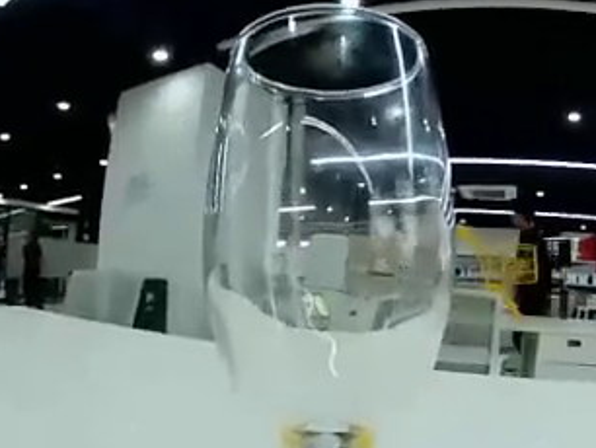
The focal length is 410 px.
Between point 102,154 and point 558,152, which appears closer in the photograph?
point 558,152

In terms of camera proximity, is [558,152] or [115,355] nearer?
[115,355]

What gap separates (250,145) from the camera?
0.096 metres

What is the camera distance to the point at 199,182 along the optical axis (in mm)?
2688

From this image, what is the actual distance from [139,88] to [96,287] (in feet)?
6.511

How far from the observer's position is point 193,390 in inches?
23.18

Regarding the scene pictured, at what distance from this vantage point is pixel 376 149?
0.293 ft

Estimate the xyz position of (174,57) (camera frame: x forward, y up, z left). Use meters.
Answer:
(3.162, 1.417, 1.029)

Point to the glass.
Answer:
(328, 213)

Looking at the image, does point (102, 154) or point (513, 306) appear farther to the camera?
point (102, 154)

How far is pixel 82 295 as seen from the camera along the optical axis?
5.309 ft

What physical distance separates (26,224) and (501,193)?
699.7 centimetres

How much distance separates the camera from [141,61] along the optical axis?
3.344 meters

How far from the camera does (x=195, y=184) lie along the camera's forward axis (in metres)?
2.697

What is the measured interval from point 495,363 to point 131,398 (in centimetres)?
183.3

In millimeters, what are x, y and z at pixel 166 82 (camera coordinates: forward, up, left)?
(2911, 1095, 992)

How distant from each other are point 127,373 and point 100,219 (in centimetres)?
276.1

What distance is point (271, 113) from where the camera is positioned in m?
0.096
